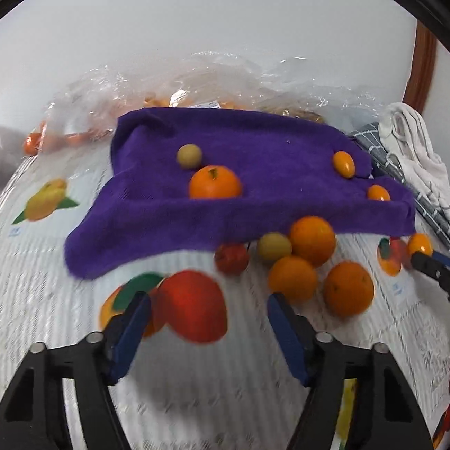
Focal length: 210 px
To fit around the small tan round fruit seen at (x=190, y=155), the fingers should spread 1.0 inches.
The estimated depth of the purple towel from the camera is 5.1 inches.
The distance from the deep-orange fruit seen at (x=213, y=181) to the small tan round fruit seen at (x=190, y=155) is 2.7 inches.
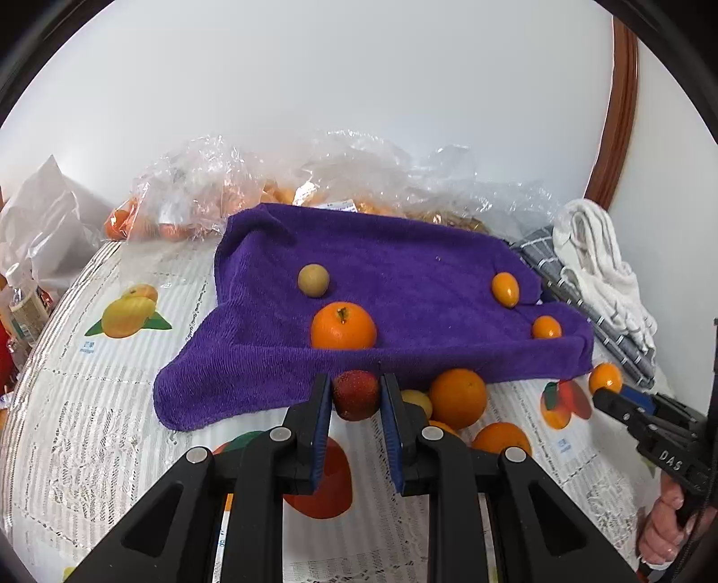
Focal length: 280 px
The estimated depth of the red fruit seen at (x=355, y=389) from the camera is 4.2 inches.
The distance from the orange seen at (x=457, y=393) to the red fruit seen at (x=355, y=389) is 3.0 inches.
